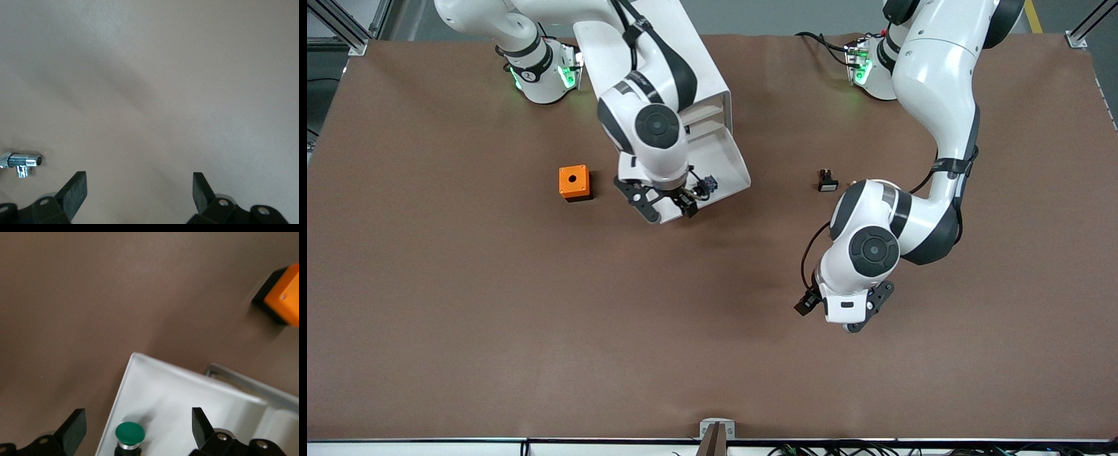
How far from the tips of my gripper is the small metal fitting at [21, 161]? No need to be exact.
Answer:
24 centimeters
